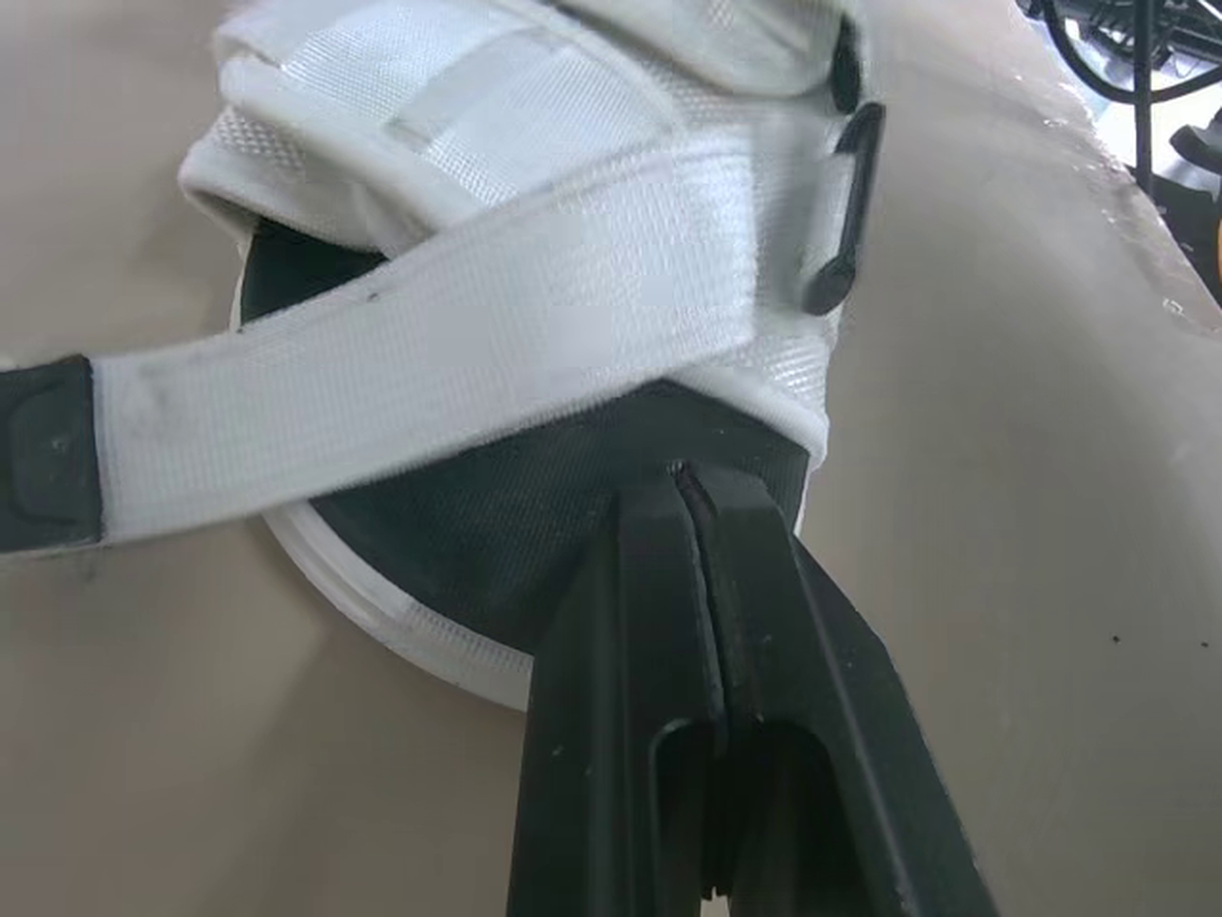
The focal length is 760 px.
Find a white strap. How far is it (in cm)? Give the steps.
Location: (608, 281)
Edges: (101, 476), (755, 223)
Apparent size = √((755 - 101)² + (476 - 223)²) = 701 px
True size ≈ 8.6 cm
Distance from the camera = focal length · true size / apparent size = 760 · 8.6 / 701 = 9.3 cm
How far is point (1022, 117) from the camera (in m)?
0.289
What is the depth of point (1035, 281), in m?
0.221
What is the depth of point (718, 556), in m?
0.068
